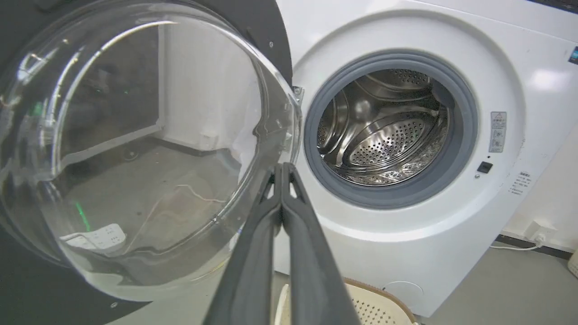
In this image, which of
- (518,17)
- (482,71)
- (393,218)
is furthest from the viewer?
(393,218)

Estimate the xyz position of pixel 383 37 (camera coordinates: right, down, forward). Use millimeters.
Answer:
(174, -214, 383)

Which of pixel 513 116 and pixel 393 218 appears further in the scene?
pixel 393 218

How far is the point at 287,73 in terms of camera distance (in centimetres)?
35.3

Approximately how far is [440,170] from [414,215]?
11.6cm

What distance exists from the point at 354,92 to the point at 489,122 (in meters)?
0.433

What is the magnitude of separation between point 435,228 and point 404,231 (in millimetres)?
66

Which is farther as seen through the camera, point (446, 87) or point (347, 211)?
point (347, 211)

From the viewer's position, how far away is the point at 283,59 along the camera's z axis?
0.335 m

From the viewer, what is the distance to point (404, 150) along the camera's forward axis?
0.775 meters

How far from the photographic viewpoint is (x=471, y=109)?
38.8 cm

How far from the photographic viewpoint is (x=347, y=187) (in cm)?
52.9

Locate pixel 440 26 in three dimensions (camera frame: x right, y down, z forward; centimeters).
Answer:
(26.2, -22.1, 35.5)

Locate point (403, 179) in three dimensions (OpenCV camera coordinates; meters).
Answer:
(0.280, 0.054, 0.516)

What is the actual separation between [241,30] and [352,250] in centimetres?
52.4

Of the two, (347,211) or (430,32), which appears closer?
(430,32)

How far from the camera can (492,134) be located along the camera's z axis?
0.397m

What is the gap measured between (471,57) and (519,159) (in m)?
0.213

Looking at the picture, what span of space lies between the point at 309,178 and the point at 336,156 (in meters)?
0.390

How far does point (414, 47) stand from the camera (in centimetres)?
37.7

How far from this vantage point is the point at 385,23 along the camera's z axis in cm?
37.4

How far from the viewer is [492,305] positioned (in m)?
0.682

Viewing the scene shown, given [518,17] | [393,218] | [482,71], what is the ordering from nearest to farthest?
[518,17] < [482,71] < [393,218]
